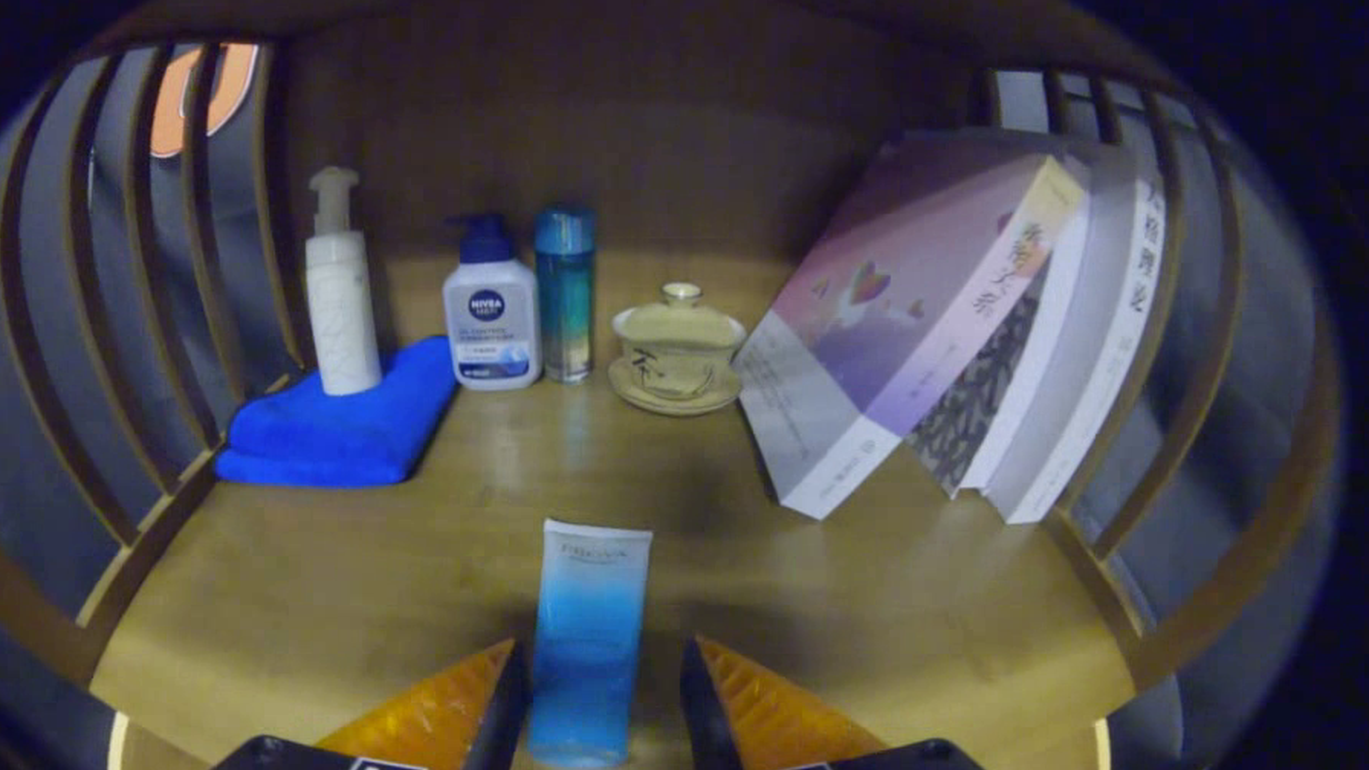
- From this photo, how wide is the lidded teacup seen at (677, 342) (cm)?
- 6.9 cm
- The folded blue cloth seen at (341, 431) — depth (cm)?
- 24.6 cm
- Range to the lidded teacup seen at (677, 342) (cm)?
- 27.4 cm
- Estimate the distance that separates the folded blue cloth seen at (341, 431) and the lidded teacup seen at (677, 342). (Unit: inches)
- 7.9 in
